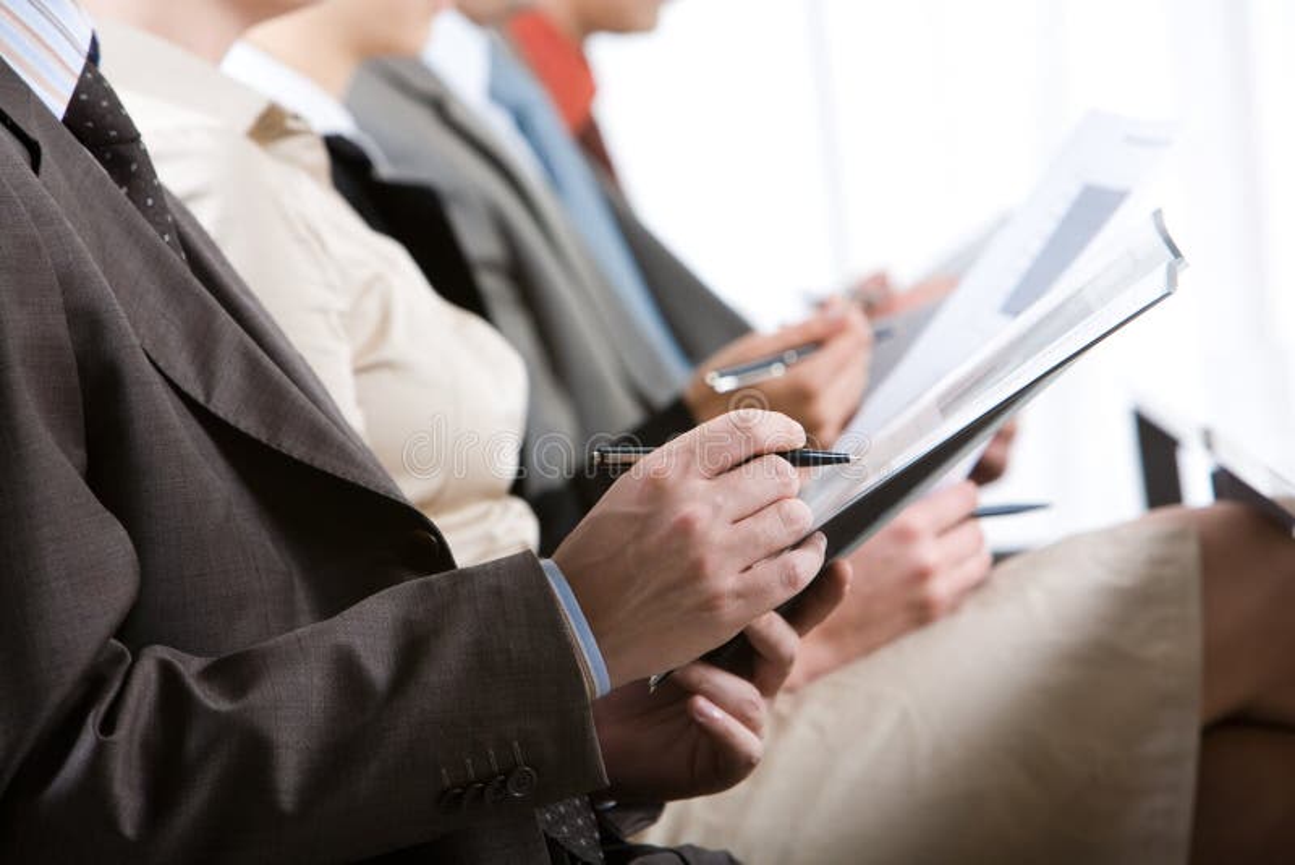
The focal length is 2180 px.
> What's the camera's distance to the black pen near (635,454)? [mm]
The depth is 1035 mm.
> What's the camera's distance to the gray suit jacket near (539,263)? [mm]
The depth is 2132 mm.
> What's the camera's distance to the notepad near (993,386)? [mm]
The depth is 998 mm.
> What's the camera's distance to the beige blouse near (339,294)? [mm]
The depth is 1459 mm.
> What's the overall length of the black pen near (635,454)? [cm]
Around 12.5 cm, longest side.
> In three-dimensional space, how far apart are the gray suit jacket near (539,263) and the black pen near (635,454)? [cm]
I'd say 111.6 cm.
